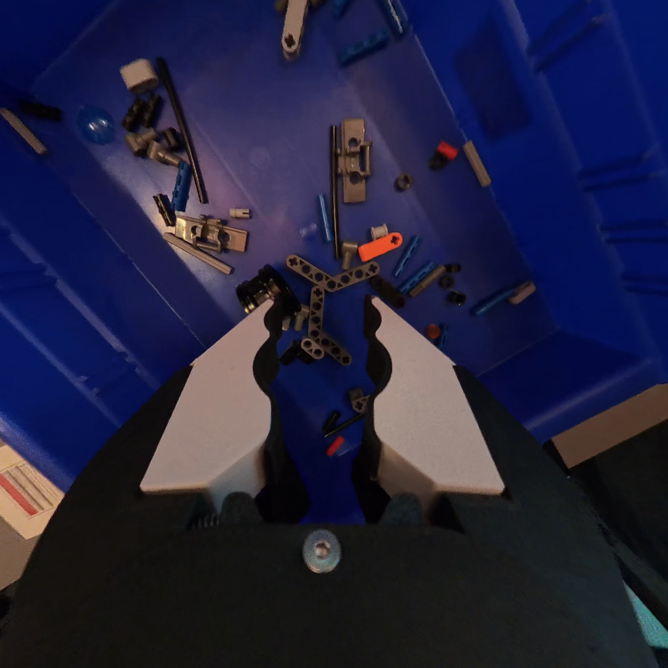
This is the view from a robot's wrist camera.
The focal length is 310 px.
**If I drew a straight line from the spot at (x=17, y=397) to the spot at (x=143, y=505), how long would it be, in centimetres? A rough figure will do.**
Looks like 7 centimetres.

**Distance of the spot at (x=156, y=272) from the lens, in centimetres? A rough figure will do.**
Approximately 17 centimetres.

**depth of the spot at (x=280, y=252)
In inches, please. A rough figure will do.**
Its depth is about 7 inches.

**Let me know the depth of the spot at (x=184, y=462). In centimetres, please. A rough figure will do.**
Roughly 7 centimetres from the viewpoint.

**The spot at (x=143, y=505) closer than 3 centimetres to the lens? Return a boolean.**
false

